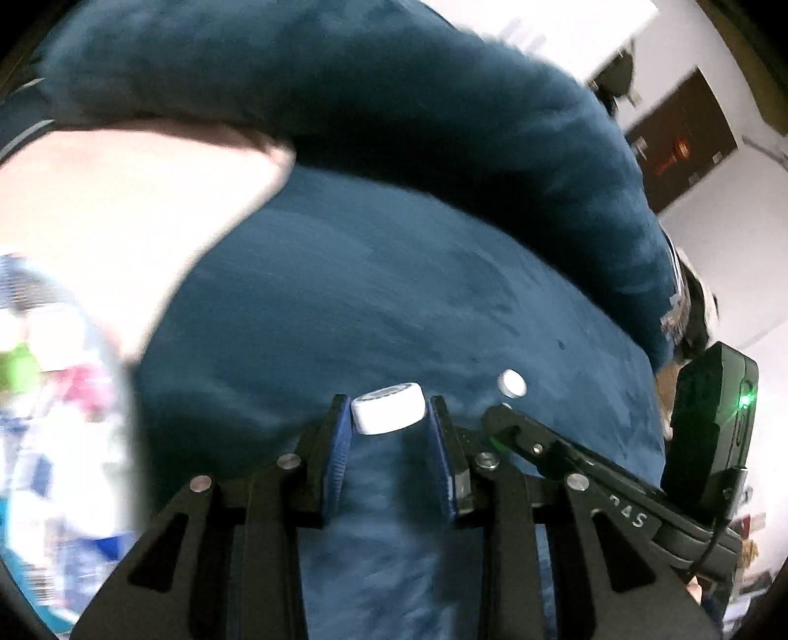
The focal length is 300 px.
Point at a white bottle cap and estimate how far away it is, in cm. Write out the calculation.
Position in the image: (388, 408)
Edge pixels: (352, 420), (425, 399)
Apparent size = √((425 − 352)² + (420 − 399)²) = 76 px
Physical size ≈ 2.9 cm
Depth = focal length × physical size ÷ apparent size = 300 × 2.9 ÷ 76 = 11.4 cm
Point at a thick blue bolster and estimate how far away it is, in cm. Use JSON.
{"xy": [394, 123], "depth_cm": 29.9}
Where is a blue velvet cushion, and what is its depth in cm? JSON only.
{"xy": [370, 305], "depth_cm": 29.7}
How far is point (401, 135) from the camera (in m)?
0.32
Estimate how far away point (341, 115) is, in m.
0.29
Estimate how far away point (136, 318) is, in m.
0.18
